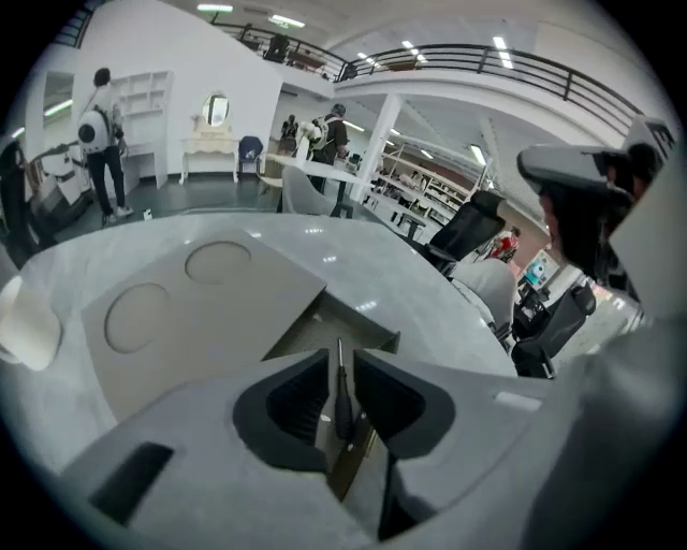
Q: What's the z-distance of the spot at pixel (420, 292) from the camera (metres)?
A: The spot at pixel (420, 292) sits about 0.334 m away.
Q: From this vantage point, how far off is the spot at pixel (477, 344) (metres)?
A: Somewhere near 0.266 m.
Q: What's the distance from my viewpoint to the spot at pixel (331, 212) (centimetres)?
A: Roughly 98.4 cm from the viewpoint.
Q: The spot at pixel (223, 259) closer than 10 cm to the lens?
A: No.
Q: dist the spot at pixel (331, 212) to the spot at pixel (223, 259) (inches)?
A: My estimate is 34.8 in.
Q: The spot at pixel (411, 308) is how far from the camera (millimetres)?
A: Somewhere near 288 mm.
